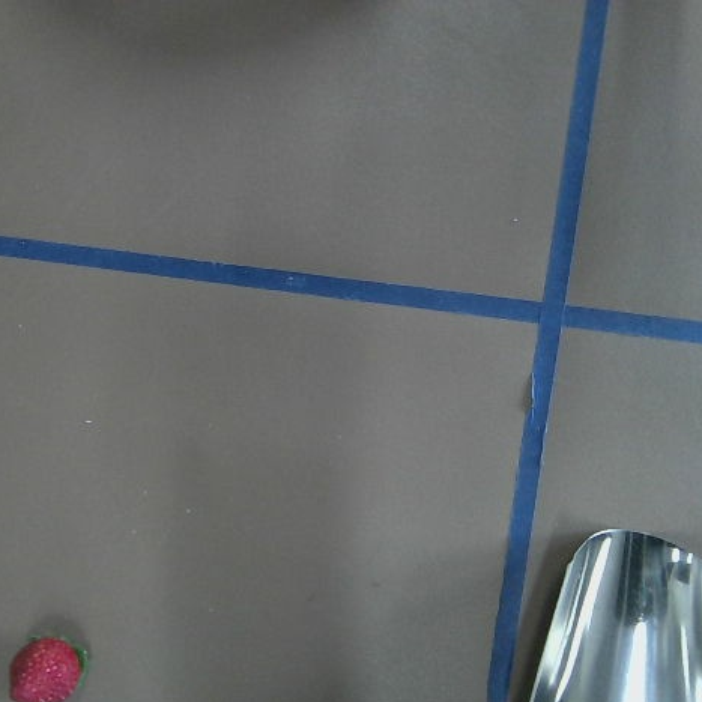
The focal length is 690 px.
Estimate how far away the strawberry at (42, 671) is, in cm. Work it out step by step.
Actual span ~ 3.3 cm
Edges: (11, 671), (84, 671)
Span in pixels = 84 - 11 = 73 px
Depth = focal length * actual span / span in pixels = 690 * 3.3 / 73 = 31.2 cm
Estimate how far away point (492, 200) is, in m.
0.326
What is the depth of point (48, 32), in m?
0.346
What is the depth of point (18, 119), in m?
0.348
